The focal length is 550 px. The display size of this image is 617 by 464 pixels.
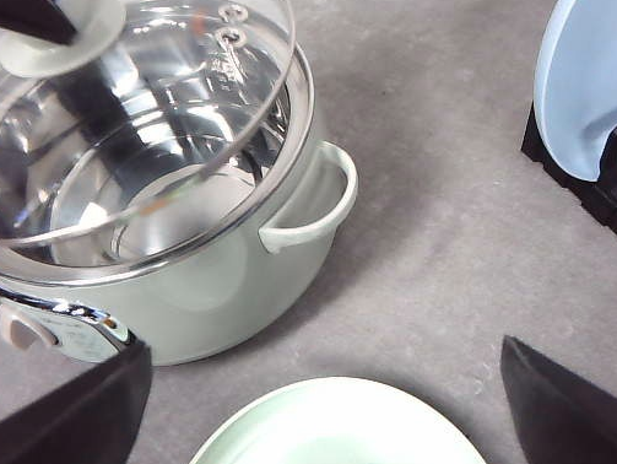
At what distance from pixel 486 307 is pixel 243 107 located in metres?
0.233

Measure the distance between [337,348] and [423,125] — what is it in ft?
0.717

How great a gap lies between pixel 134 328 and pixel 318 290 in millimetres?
143

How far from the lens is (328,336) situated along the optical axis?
15.62 inches

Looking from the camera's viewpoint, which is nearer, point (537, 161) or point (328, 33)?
point (537, 161)

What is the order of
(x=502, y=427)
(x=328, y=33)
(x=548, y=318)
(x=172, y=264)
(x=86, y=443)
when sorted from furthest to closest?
(x=328, y=33) → (x=548, y=318) → (x=502, y=427) → (x=172, y=264) → (x=86, y=443)

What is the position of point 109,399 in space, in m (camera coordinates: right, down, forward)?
(-0.037, 0.031, 0.105)

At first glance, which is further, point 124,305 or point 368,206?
point 368,206

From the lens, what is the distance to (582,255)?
39.9 centimetres

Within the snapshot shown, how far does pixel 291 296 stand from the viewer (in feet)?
1.221

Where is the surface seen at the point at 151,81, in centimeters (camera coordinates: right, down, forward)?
(-12.3, -11.8, 43.9)

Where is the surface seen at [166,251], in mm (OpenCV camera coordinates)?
(-75, 10, 294)

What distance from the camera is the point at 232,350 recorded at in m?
0.402

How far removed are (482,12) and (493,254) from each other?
0.939 ft

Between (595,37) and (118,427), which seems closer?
(118,427)

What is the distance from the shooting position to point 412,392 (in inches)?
14.42

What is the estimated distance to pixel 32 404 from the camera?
0.315 ft

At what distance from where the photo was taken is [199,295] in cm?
31.6

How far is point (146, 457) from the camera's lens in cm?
37.1

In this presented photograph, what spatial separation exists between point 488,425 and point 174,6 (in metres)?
0.351

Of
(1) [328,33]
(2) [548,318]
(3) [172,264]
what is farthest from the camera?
(1) [328,33]

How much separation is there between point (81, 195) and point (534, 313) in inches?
13.80

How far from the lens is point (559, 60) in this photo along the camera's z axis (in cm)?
33.4
